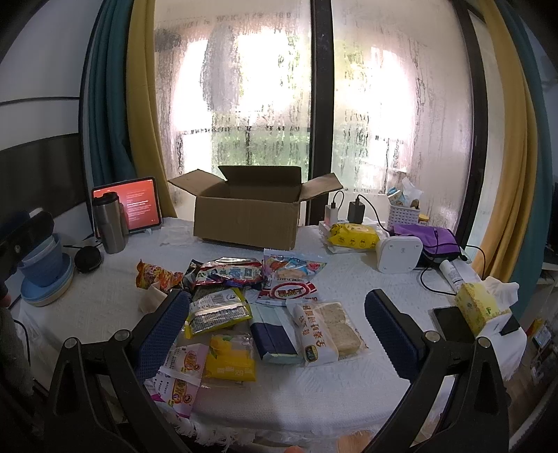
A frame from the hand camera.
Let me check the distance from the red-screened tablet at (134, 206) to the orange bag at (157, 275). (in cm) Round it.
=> 36 centimeters
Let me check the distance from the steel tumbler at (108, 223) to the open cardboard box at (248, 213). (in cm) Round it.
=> 39 centimeters
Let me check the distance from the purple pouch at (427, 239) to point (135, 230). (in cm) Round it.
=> 86 centimeters
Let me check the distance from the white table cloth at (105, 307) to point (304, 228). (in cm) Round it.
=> 60 centimeters
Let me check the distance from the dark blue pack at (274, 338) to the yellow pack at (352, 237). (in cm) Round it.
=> 33 centimeters
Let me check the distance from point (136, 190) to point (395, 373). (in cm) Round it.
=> 81 centimeters
